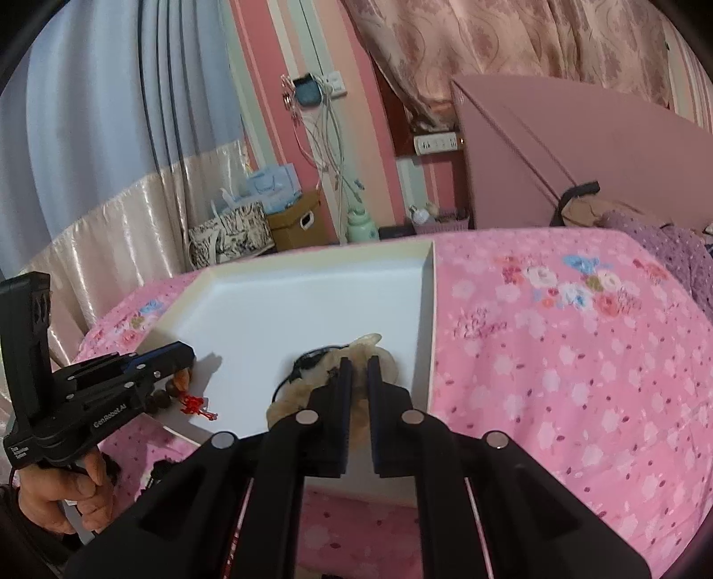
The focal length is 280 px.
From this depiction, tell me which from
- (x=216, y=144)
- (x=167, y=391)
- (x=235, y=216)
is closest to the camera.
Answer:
(x=167, y=391)

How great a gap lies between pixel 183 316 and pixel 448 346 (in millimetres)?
336

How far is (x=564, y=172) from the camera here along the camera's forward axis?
625 mm

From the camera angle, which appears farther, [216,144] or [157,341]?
[216,144]

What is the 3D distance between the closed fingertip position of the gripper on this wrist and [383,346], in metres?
0.093

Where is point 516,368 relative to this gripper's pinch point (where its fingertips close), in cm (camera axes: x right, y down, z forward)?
(10.8, 1.6, 3.1)

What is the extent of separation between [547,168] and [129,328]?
3.651 ft

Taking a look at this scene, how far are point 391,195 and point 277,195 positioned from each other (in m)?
0.406

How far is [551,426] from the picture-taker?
0.396ft

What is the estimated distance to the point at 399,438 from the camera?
2.73 inches

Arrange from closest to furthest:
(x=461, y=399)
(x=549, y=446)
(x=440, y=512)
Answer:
(x=440, y=512) → (x=549, y=446) → (x=461, y=399)

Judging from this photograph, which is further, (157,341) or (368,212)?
(368,212)

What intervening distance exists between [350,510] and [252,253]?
2.262 feet

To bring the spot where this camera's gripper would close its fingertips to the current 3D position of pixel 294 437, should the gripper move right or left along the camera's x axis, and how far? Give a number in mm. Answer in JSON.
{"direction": "left", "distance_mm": 18}

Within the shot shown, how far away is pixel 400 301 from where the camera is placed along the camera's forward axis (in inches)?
10.26

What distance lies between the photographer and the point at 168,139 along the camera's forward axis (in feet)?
1.719

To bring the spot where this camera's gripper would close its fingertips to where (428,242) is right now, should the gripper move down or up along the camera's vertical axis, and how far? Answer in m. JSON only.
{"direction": "up", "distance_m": 0.088}

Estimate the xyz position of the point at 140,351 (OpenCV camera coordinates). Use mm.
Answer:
(-263, 71, 250)

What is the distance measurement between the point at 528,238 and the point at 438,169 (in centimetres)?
68.1

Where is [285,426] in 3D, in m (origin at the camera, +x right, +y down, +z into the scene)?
(-0.020, 0.037, 0.068)

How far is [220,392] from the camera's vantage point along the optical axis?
217 mm

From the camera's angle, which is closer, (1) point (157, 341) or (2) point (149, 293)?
(1) point (157, 341)

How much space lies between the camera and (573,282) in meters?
0.203

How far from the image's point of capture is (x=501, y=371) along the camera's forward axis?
164 mm

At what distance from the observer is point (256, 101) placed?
31.58 inches

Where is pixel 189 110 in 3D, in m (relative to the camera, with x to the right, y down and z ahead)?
(-0.537, -0.583, 0.608)

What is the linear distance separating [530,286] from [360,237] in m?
0.805
